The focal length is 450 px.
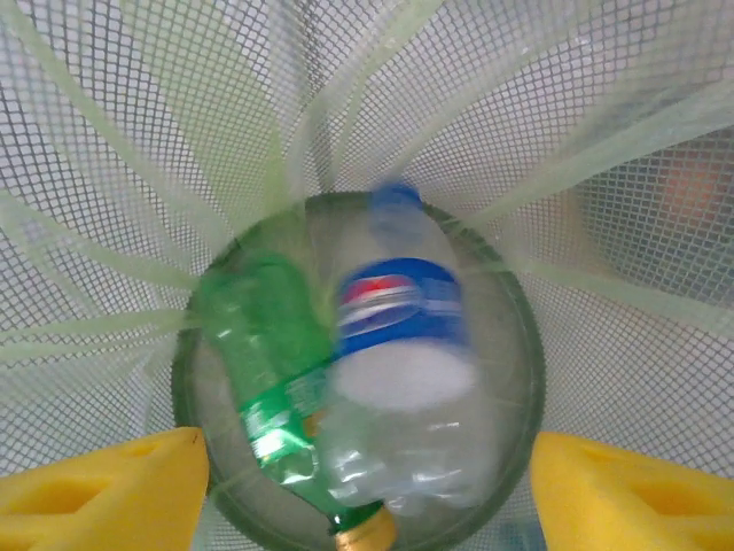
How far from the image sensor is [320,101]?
181mm

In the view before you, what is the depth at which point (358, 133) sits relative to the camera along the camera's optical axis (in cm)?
20.4

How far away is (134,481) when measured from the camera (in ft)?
0.22

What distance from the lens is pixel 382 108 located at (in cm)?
19.1

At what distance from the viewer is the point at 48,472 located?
0.07m

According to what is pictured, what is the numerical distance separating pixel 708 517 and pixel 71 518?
84 mm

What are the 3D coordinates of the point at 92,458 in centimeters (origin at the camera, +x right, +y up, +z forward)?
(-4.6, -3.0, 7.6)

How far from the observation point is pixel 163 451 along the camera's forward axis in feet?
0.26

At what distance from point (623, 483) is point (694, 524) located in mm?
10

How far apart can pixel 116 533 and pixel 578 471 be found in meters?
0.07

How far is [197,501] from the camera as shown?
0.297 feet

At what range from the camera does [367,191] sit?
26.1 cm

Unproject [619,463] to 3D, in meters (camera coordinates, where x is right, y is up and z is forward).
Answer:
(0.042, -0.031, 0.074)

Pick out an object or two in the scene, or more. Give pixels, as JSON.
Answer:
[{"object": "green bottle", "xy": [258, 343]}]
